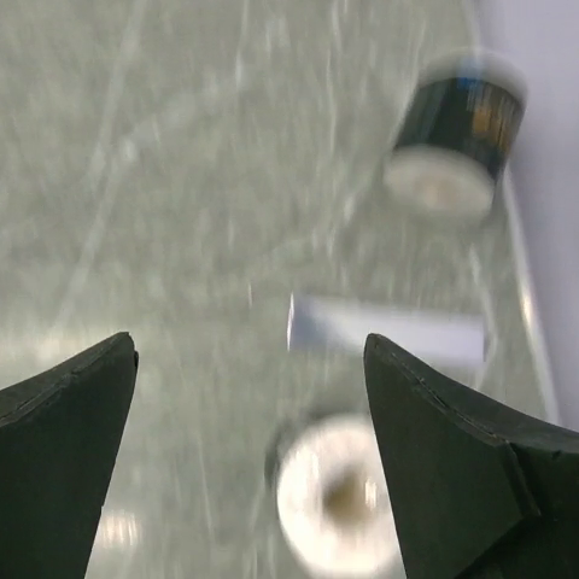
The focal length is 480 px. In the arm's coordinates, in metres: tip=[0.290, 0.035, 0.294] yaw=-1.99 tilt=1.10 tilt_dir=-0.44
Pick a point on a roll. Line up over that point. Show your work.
Roll: pixel (323, 463)
Spot straight below the gripper: (248, 379)
Error right in the image: about 0.051 m
Error up in the image: about -0.058 m
Image right, in the arm's axes = (cos(yaw), sin(yaw)) = (cos(-1.99), sin(-1.99)) = (-0.407, -0.913)
Image up, in the arm's axes = (-sin(yaw), cos(yaw)) = (0.913, -0.407)
Move = error right * image right + error up * image up = 0.051 * (-0.407, -0.913) + (-0.058) * (0.913, -0.407) = (-0.074, -0.023) m
Target = tip + move = (0.290, 0.035) + (-0.074, -0.023) = (0.216, 0.012) m
Distance to move = sqrt((-0.074)^2 + (-0.023)^2) = 0.077 m
Lined up already (within 0.02 m)? 0.077 >= 0.02, so no
